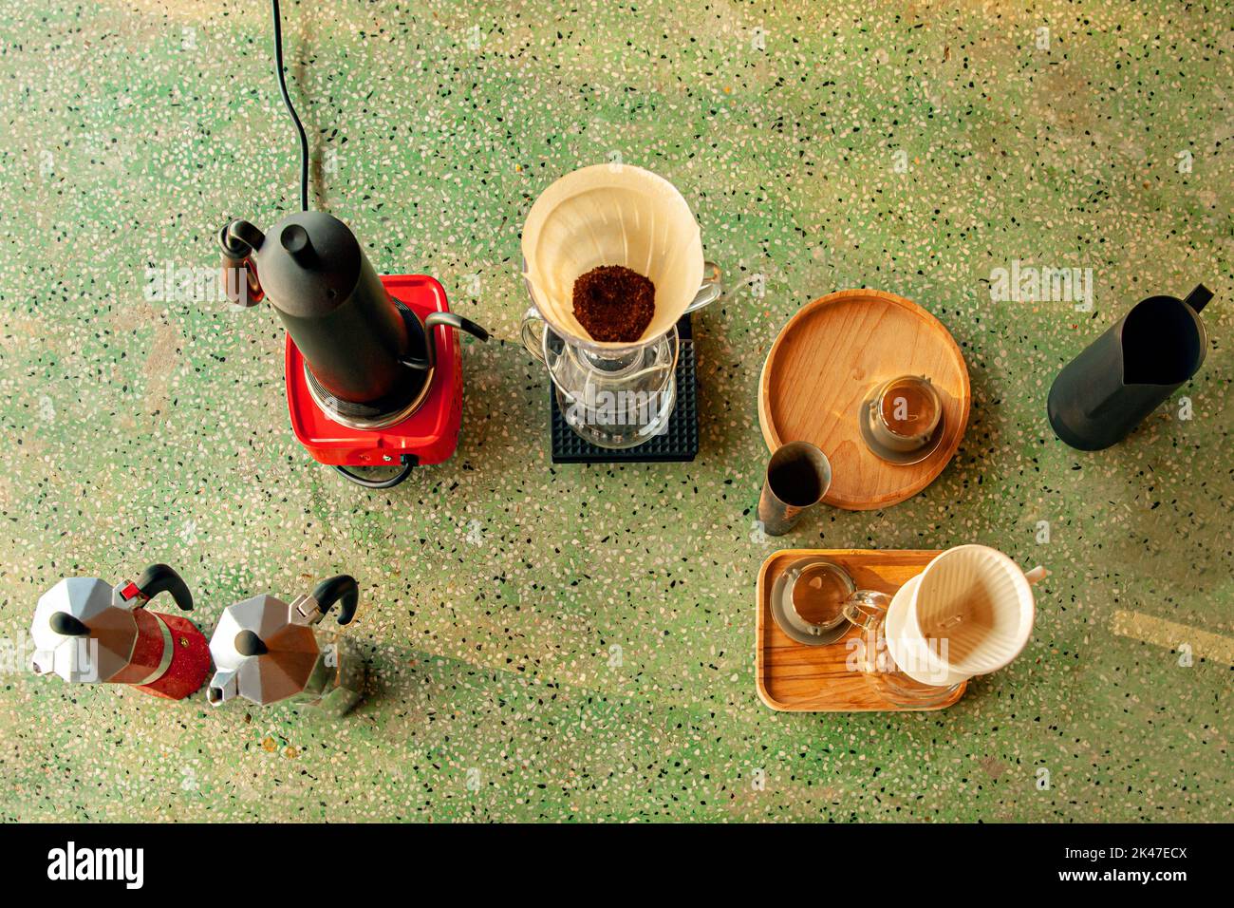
Operator: Could you estimate how far the white paper coffee filter at 611,238 is from the camera? Use cm. A rough figure will do. Number only.
Robot: 89
Operator: Looking at this photo, what's the depth of the round wooden tray at 848,377? Use cm. A rough figure will do. Number only.
Robot: 99
Operator: What is the direct line distance between the white paper coffee filter at 611,238 and the round wooden tray at 848,377? Use cm. A rough figure will do. Number only.
Robot: 26
Operator: Please tell me the depth of the rectangular wooden tray at 826,665 as seen from the camera. Use cm. A rough figure will do. Number only.
Robot: 97
Operator: Kindly provide the distance between point 1053,402 and the rectangular wooden tray at 826,665. Use cm. A rough figure will do. Number only.
Robot: 32
Operator: Tell me the distance from the viewpoint to the red moka pot at 120,635. Use cm. A rough figure will do. Number only.
Robot: 88
Operator: What's the distance to point 33,260 from the camera position? Use cm. A rough figure will do. Number only.
Robot: 104
